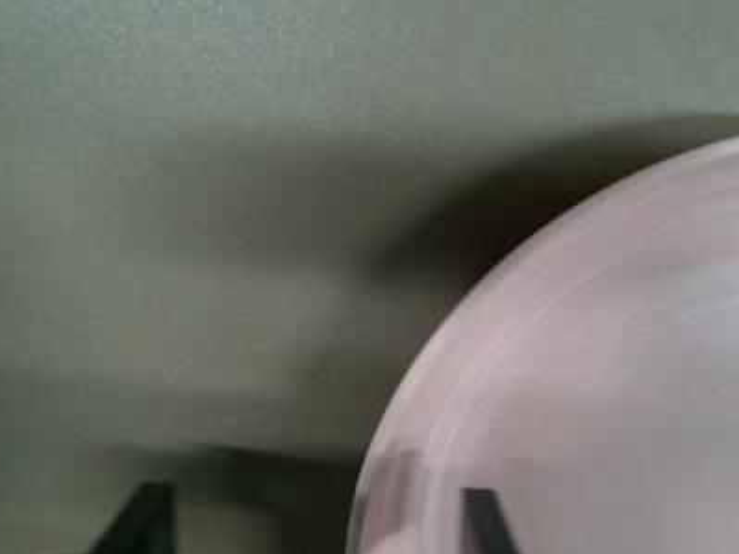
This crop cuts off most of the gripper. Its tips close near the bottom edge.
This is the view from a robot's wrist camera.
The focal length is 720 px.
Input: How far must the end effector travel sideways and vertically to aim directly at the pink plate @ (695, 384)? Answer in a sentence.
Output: Relative to where the gripper currently aims, the pink plate lies 0.09 m to the right and 0.04 m up.
